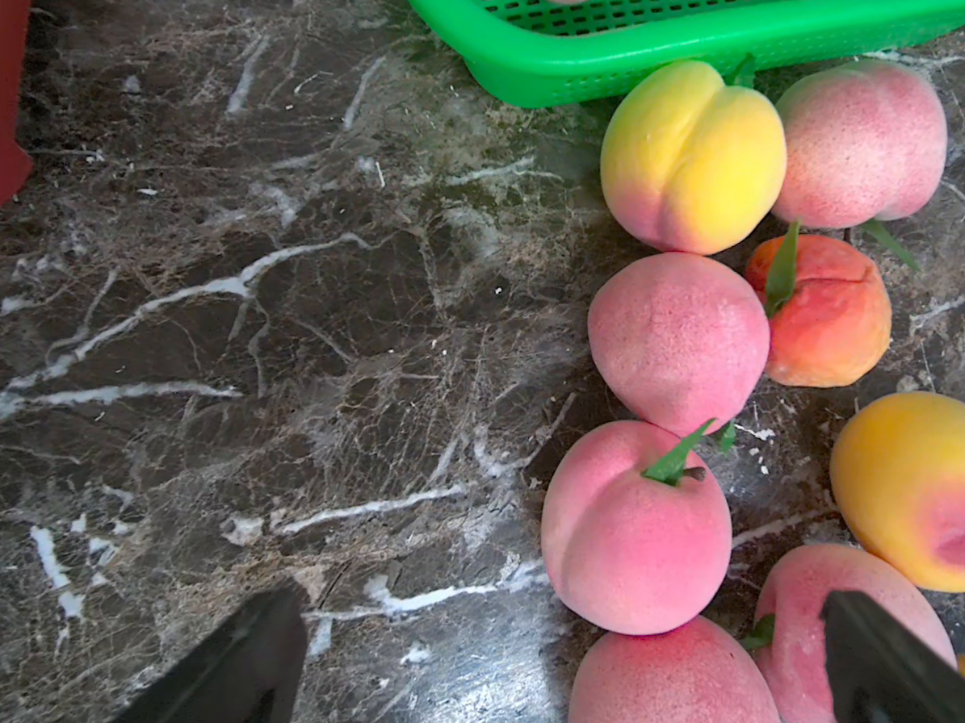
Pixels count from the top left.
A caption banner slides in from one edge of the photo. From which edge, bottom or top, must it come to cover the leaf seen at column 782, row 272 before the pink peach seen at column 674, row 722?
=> top
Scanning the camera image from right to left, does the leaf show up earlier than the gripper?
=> yes
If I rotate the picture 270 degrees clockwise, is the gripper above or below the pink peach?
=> below
